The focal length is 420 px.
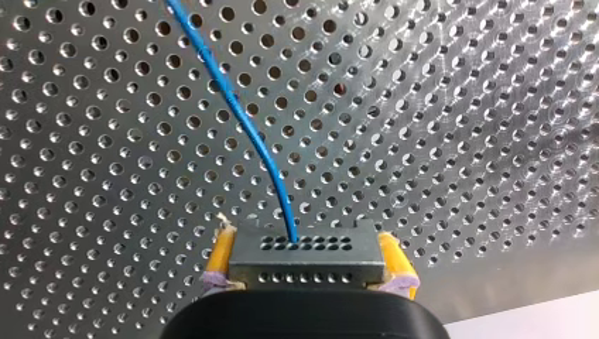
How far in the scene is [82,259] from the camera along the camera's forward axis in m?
0.32

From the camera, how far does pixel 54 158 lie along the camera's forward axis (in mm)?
287

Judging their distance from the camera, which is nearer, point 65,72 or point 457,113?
point 65,72

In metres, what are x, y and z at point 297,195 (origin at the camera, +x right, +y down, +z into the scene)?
(-0.003, 0.010, 0.310)

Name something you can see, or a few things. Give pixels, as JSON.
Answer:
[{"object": "grey connector", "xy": [307, 260]}]

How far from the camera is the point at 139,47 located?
26.5cm

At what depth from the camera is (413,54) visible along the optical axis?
0.923ft

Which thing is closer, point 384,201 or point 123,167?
point 123,167

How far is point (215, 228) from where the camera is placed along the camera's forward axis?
31.6 cm

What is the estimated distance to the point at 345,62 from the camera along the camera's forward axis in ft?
0.91

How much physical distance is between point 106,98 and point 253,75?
95mm

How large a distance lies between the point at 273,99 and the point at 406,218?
135 millimetres

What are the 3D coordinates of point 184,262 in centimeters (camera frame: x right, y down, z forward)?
(-8.9, 6.1, 32.4)

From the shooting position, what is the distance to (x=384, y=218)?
32.3cm

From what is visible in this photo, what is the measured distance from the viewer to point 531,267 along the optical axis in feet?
1.15

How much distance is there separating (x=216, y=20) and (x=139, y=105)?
0.07 metres

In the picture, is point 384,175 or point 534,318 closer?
point 384,175

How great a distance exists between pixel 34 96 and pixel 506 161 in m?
0.32
